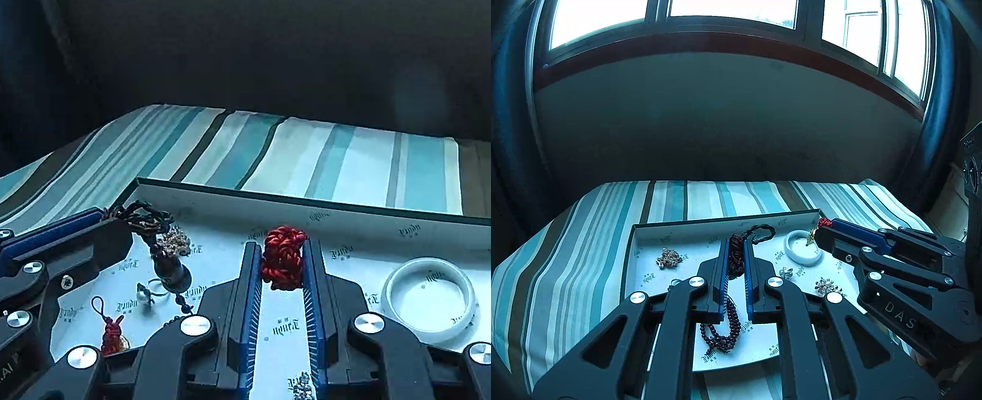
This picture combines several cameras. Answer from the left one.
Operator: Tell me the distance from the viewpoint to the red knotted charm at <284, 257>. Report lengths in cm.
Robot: Its depth is about 12.0cm.
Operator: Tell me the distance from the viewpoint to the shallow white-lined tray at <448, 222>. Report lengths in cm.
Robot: Its depth is about 24.9cm.
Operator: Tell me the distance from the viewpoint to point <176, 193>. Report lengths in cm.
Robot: Its depth is about 34.0cm.
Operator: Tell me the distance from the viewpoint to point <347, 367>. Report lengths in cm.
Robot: Its depth is about 7.2cm.
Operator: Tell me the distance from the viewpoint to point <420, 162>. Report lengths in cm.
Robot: Its depth is about 36.2cm.
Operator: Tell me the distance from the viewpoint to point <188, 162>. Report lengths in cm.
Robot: Its depth is about 44.6cm.
